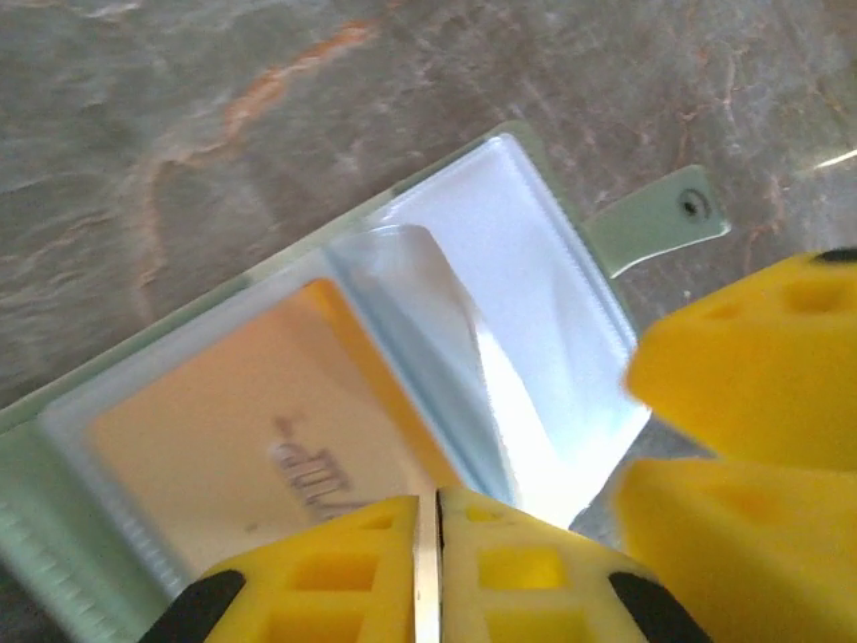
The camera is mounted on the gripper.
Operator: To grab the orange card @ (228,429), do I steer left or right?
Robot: Left
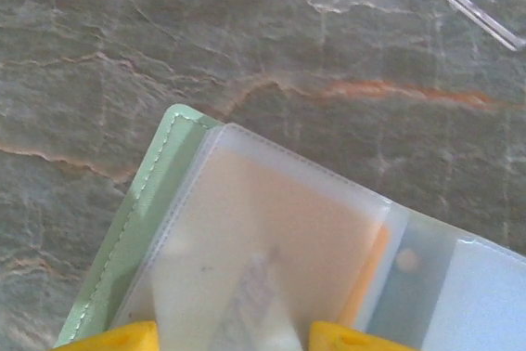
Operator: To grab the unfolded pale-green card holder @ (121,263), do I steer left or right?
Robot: Left
